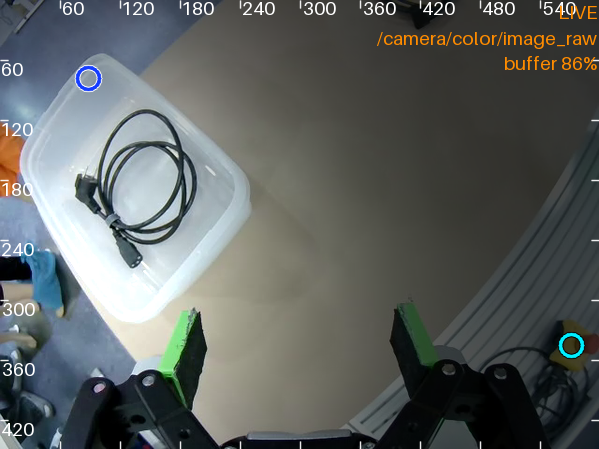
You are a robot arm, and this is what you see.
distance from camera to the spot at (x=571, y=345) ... 0.438 m.
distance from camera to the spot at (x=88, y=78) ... 0.380 m.
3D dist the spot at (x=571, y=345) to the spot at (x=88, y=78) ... 0.890 m.
